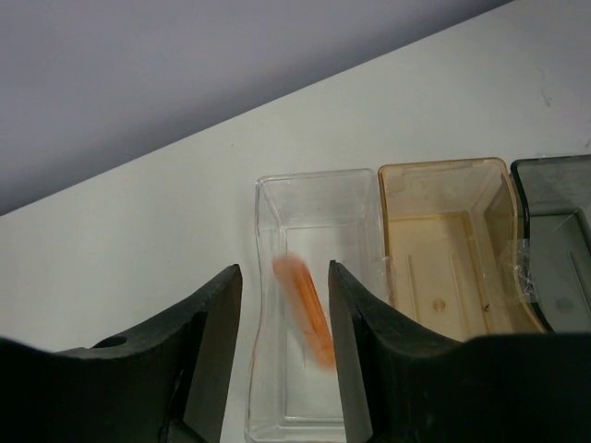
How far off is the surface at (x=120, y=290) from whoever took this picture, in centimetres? Roughly 29.1 cm.
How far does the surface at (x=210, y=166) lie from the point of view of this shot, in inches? It's about 13.1 in away.
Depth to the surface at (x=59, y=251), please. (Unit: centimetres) 31.5 cm or so.
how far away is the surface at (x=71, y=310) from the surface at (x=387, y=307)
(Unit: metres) It's about 0.285 m.
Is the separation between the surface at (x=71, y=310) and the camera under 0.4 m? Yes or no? Yes
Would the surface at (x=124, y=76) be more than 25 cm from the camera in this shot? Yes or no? Yes
